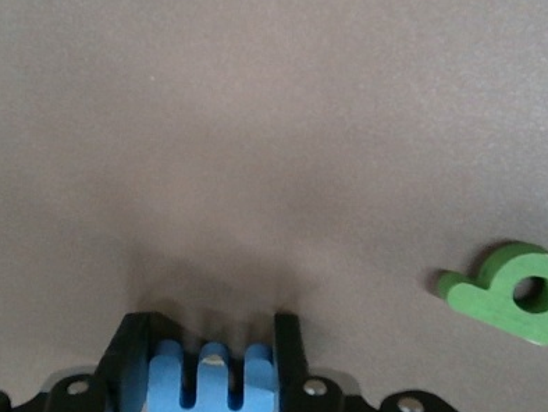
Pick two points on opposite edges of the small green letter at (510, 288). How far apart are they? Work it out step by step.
Actual span ≈ 2.3 cm
Edges: (495, 325), (528, 244)
Span in pixels = √((528 - 495)² + (325 - 244)²) = 87 px
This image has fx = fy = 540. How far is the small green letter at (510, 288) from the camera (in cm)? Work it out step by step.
Depth = focal length × actual span / span in pixels = 540 × 2.3 / 87 = 14.3 cm
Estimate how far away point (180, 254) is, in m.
0.151
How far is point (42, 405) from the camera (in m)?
0.119
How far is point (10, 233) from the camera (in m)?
0.152
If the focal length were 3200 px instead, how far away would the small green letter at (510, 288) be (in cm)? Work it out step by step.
Depth = focal length × actual span / span in pixels = 3200 × 2.3 / 87 = 84.6 cm
